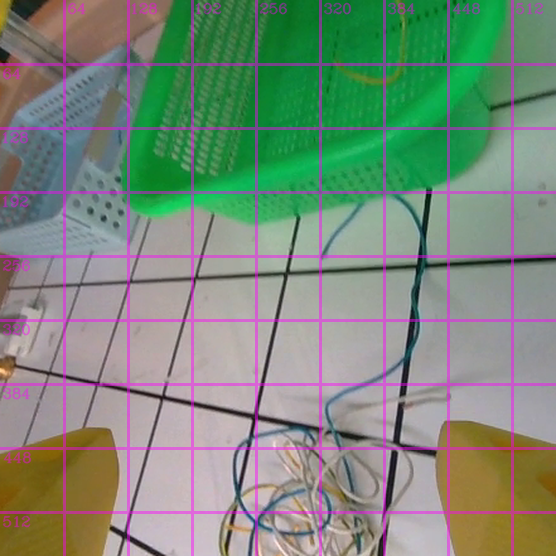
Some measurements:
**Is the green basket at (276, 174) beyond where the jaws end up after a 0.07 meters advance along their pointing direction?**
yes

